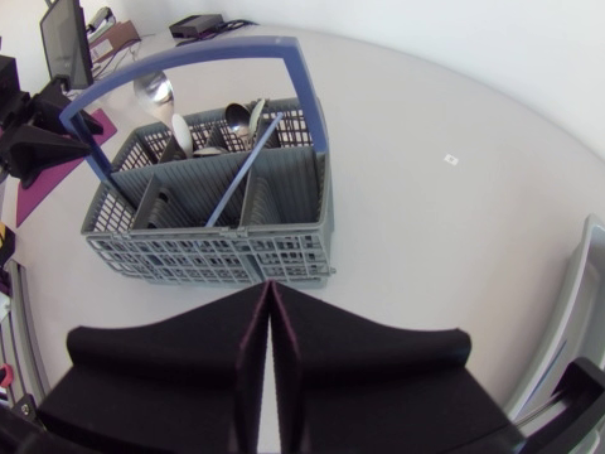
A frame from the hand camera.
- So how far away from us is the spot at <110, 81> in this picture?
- 16.2 centimetres.
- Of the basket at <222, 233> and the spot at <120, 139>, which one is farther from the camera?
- The spot at <120, 139>.
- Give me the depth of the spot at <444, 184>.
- 32.7 centimetres.
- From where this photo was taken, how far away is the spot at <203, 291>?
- 29.1 centimetres.
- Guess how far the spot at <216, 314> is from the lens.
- 6.5 centimetres.
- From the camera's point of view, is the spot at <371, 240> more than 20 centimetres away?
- Yes.
